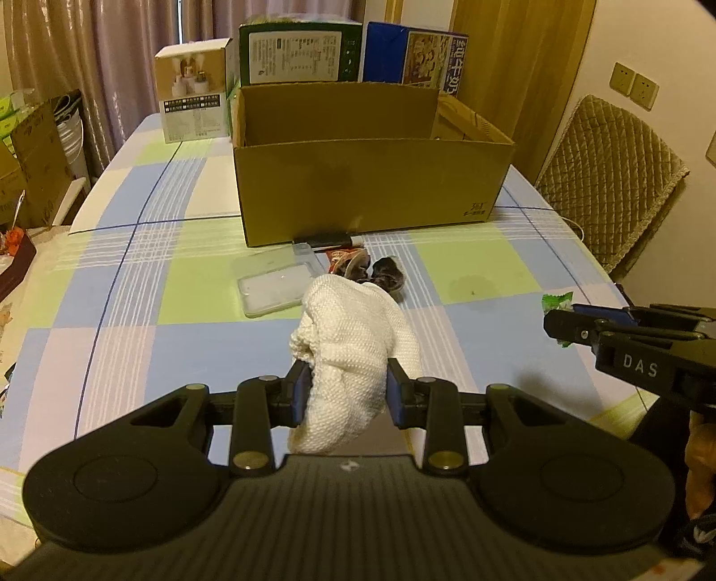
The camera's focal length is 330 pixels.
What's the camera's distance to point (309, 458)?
The camera is 0.061 metres from point (309, 458).
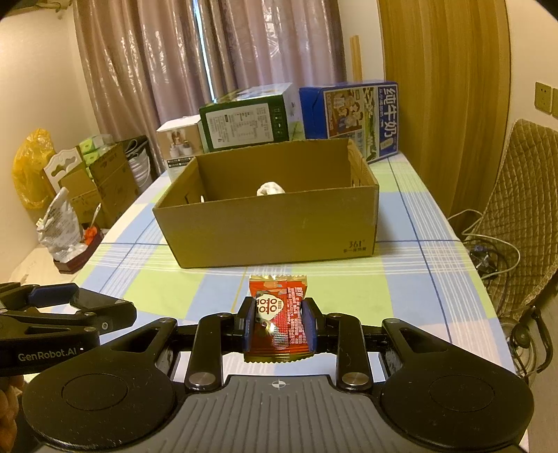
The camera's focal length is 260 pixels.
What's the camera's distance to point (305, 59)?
The camera is 1.264 metres from point (305, 59).
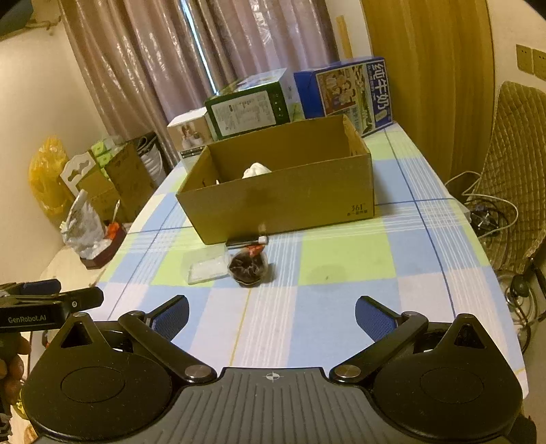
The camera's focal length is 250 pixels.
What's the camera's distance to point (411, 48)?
The camera is 0.554 metres from point (411, 48).
